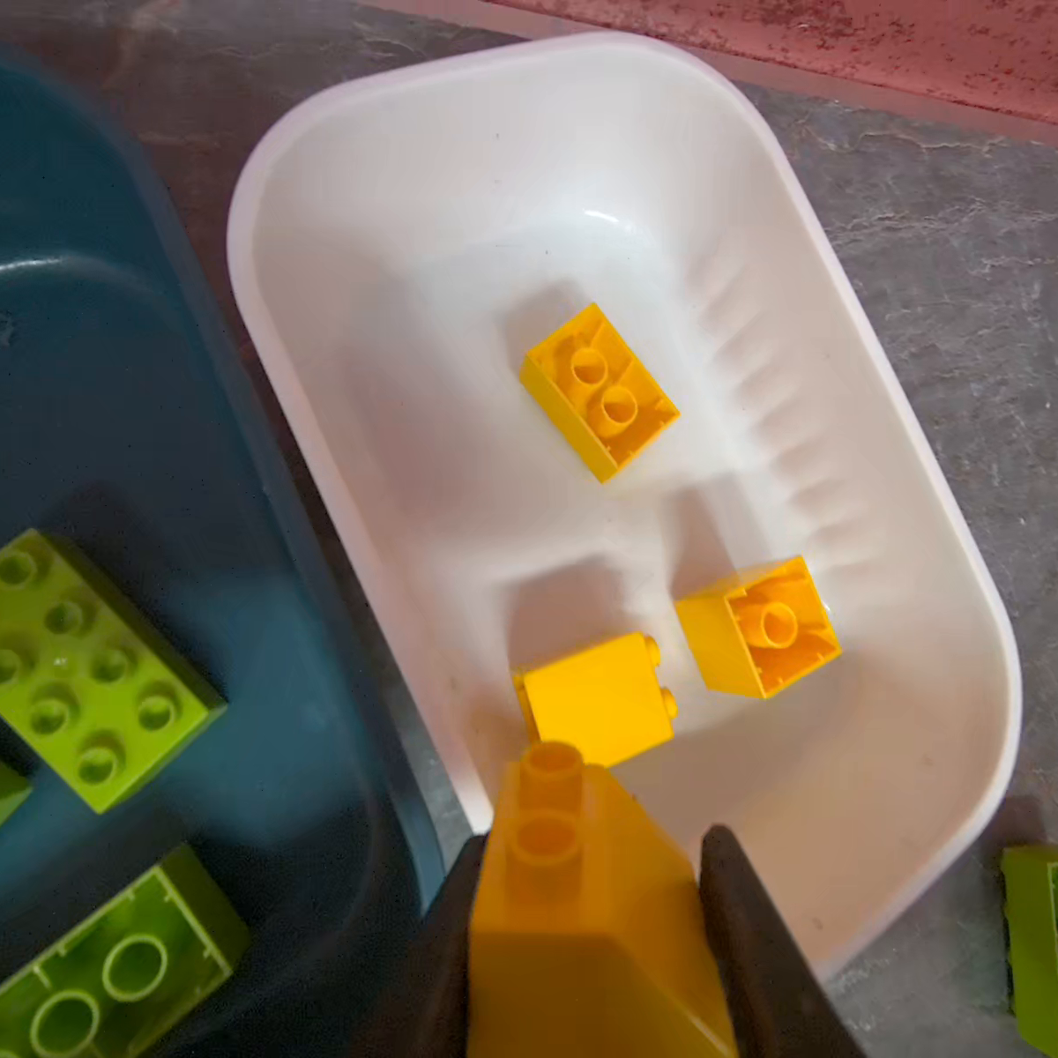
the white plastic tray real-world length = 0.243 metres.
